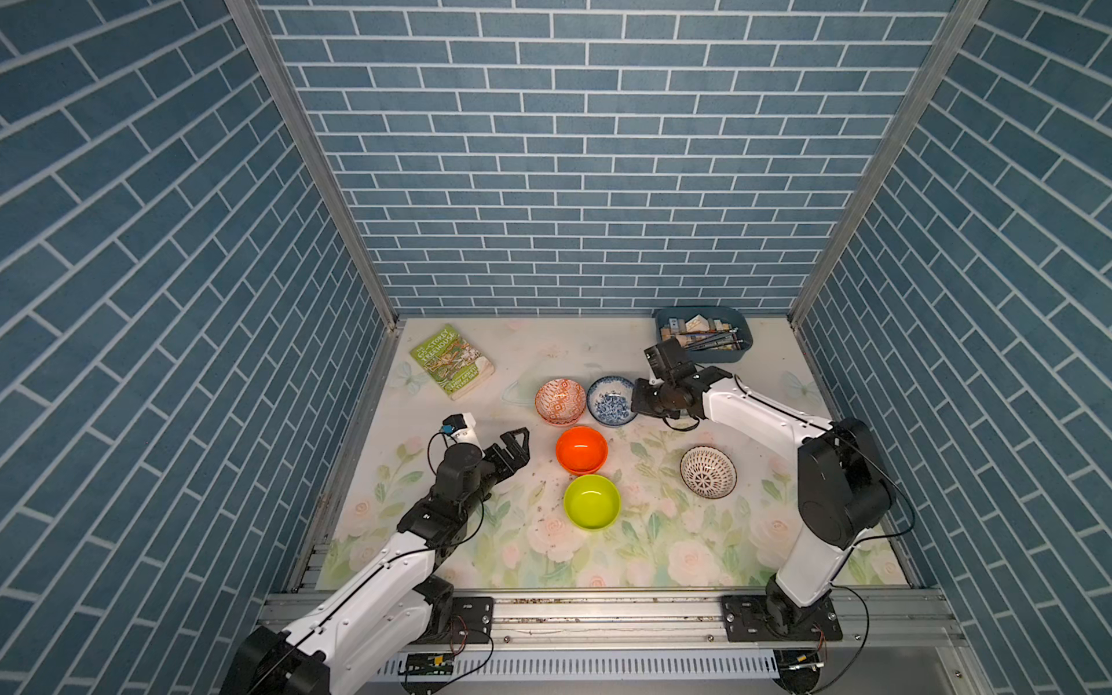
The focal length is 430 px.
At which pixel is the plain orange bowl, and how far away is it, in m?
(581, 450), 0.934 m
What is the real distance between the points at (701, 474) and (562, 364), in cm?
44.1
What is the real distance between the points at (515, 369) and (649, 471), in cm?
42.5
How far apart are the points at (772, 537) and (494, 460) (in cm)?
57.5
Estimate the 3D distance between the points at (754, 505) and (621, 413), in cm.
33.4
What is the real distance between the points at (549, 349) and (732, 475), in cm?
55.1
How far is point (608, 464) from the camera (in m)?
0.943
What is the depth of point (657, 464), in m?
0.946
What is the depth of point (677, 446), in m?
0.981
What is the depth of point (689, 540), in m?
0.846
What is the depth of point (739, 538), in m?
0.848
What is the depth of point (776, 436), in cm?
54.4
